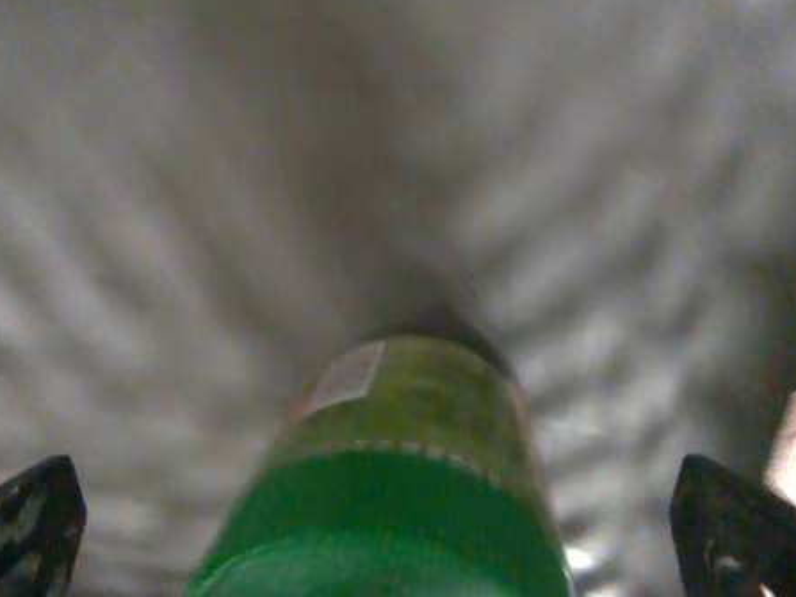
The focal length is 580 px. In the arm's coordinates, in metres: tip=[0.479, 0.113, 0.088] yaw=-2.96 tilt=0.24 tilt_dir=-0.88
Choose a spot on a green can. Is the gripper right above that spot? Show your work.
Green can: pixel (390, 507)
Spot straight below the gripper: (382, 486)
Error right in the image ≈ 0.003 m
Error up in the image ≈ 0.003 m
Image right, in the arm's axes = (cos(yaw), sin(yaw)) = (cos(-2.96), sin(-2.96)) = (-0.984, -0.181)
Image up, in the arm's axes = (-sin(yaw), cos(yaw)) = (0.181, -0.984)
Move = error right × image right + error up × image up = 0.003 × (-0.984, -0.181) + 0.003 × (0.181, -0.984) = (-0.002, -0.003) m
Target = tip + move = (0.479, 0.113) + (-0.002, -0.003) = (0.477, 0.110) m
Length of the move = √((-0.002)² + (-0.003)²) = 0.004 m
Lined up (within 0.02 m)? 0.004 < 0.02, so yes
